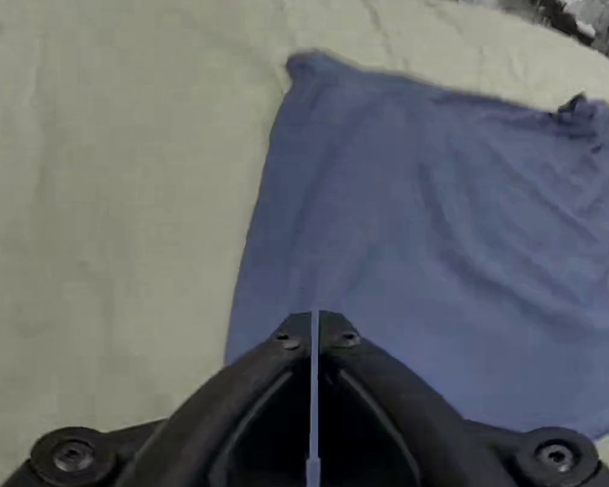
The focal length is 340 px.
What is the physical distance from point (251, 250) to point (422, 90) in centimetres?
31.5

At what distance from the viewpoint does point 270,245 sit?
0.25 m

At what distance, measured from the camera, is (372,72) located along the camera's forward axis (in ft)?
1.32

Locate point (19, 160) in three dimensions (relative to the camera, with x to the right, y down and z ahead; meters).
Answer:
(-0.259, -0.058, 0.236)

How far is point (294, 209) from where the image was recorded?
0.870 feet

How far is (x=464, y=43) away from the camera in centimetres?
53.8

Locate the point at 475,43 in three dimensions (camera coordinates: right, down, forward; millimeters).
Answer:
(352, -385, 551)

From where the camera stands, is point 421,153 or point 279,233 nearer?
point 279,233

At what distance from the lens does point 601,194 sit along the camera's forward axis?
344 mm

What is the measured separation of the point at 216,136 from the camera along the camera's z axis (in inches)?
11.65

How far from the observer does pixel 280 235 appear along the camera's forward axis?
9.90 inches

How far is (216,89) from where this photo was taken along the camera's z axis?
0.33 meters

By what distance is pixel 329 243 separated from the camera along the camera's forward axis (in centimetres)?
25.5

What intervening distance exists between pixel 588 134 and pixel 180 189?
0.56 meters

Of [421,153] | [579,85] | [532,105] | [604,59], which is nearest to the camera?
[421,153]

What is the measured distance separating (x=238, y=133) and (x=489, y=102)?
1.142 ft

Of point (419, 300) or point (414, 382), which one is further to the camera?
point (419, 300)

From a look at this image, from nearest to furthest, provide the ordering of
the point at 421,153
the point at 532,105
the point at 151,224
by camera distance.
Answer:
1. the point at 151,224
2. the point at 421,153
3. the point at 532,105

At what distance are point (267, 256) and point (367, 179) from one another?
11.5 cm

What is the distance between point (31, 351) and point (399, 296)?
253mm

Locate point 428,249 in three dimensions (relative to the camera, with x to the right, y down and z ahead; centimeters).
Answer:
(9.8, 0.7, 26.4)

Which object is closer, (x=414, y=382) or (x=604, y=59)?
(x=414, y=382)

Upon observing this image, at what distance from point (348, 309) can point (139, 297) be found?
138 mm
